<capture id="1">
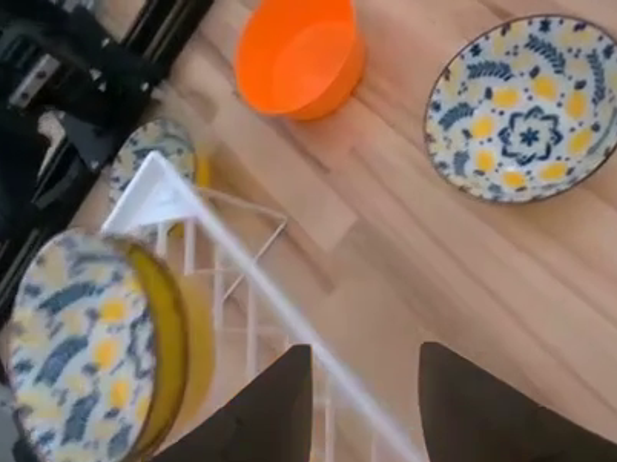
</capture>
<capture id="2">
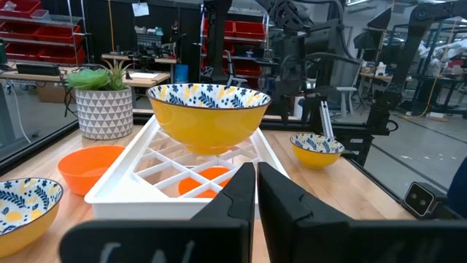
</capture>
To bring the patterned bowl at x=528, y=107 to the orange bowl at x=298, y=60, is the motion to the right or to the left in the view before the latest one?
left

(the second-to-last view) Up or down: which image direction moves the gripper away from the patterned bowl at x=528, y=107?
down

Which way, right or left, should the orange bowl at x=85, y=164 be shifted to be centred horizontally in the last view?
right

